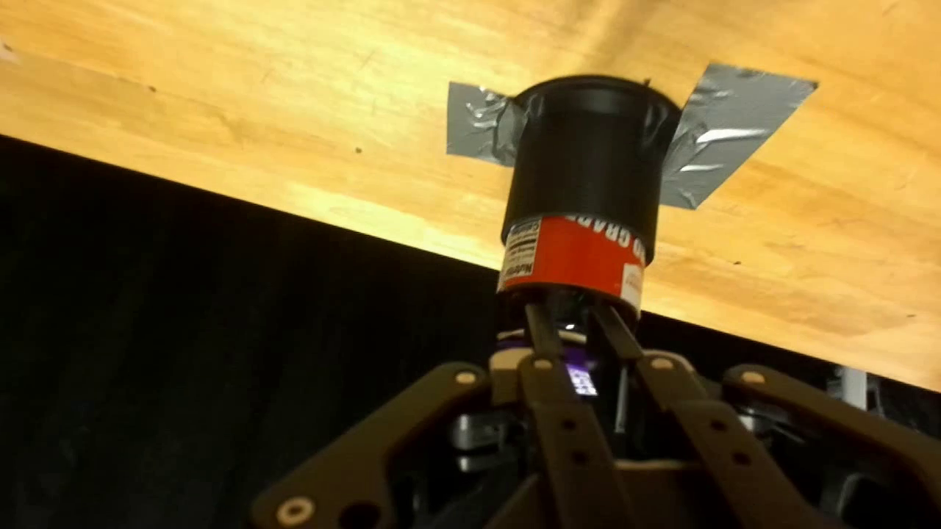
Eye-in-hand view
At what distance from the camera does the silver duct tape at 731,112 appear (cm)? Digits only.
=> 25.9
